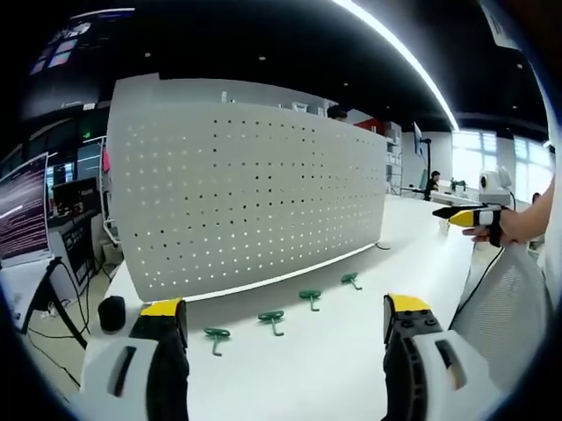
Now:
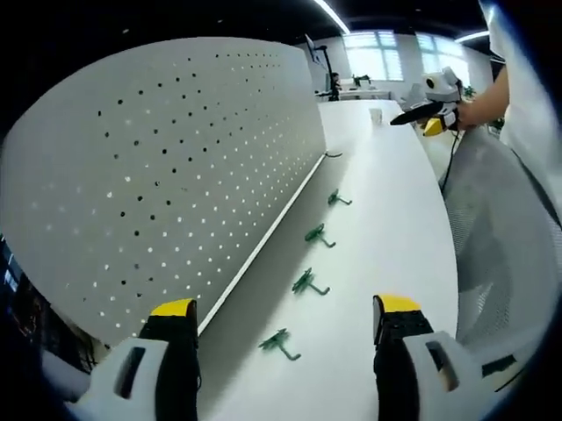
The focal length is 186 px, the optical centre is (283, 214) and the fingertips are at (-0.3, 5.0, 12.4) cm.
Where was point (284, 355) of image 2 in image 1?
[212, 348]
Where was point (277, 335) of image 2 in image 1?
[222, 334]
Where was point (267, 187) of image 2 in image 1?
[307, 240]
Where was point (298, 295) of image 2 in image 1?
[260, 324]
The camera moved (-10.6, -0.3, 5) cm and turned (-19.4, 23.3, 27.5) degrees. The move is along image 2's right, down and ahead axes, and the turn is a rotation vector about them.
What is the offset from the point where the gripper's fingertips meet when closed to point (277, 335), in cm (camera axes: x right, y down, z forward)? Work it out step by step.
Same point in image 1: (222, 334)
Lens distortion: noticeable, but triangulation still works here
With the camera's turn undone = (222, 334) rotated by (19.4, -23.3, -27.5) degrees = (197, 302)
Disparity in x = 197 - 277 = -80 px
Pixels from centre = 197 - 283 = -86 px
Depth = (focal length · move right - pixels from centre · move ahead) / disparity = (186 · (-10.6) - (-86) · 5) / (-80) = (-1971.6 - (-430)) / (-80) = -1541.6 / (-80) = 19.3 cm
Right of the camera ≈ -0.8 cm
Down from the camera ≈ 14.9 cm
Offset = (right, down, depth) - fingertips = (-0.8, 14.9, 19.3) - (-0.3, 5.0, 12.4) = (-0.5, 9.9, 6.9) cm
If I closed now, would that point be between the fingertips? no
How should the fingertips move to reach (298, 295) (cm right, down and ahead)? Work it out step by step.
Same point in image 1: (260, 324)
Lens distortion: too large to triangulate
Depth by eye ≈ 25.2 cm
Right of the camera ≈ 2.1 cm
Down from the camera ≈ 11.8 cm
Offset = (right, down, depth) - fingertips = (2.1, 11.8, 25.2) - (-0.3, 5.0, 12.4) = (2.4, 6.8, 12.8) cm
If I closed now, would that point be between the fingertips? no
